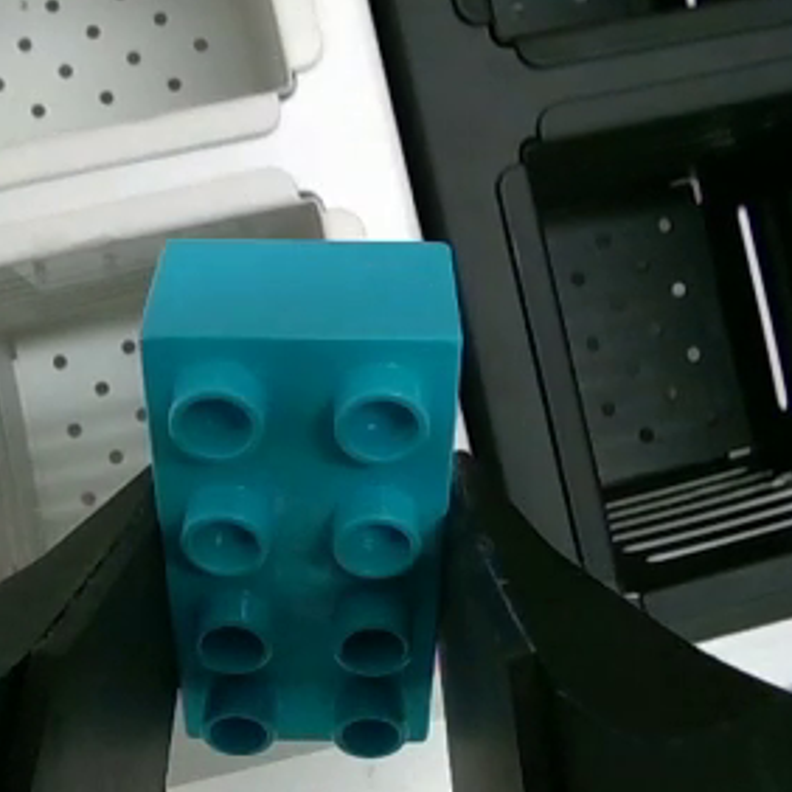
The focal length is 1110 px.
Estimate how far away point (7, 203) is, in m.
0.171
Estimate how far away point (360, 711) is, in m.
0.138
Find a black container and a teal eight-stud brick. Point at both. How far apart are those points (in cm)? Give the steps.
Black container: pixel (703, 68), depth ≈ 18.3 cm
Teal eight-stud brick: pixel (299, 355), depth ≈ 11.2 cm
Gap across the image ≈ 7.9 cm
Depth gap = 18.3 − 11.2 = 7.1 cm
Total distance = √(gap across the image² + depth gap²) = √(7.9² + 7.1²) = 10.6 cm
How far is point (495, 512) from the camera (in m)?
0.119
